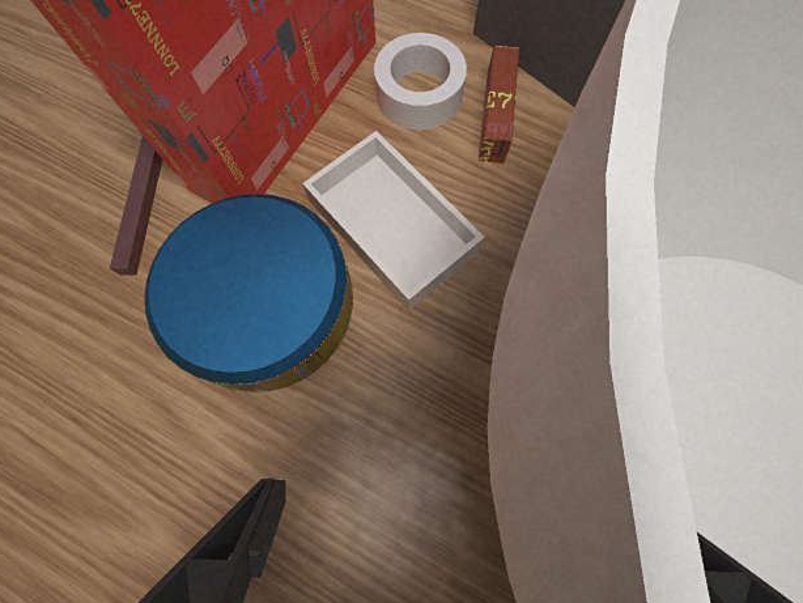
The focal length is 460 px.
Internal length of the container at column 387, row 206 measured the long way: 7.3 cm
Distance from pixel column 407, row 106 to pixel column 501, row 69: 5.3 cm
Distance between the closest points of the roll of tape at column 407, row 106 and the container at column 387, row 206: 2.0 cm
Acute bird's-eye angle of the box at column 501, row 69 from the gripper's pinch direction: 83°
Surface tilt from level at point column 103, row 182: 0°
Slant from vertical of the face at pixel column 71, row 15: 0°
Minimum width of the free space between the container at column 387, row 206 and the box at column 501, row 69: 3.6 cm
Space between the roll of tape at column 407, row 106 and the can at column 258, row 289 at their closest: 7.9 cm
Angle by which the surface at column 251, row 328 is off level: 0°
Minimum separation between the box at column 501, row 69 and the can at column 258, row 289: 9.1 cm
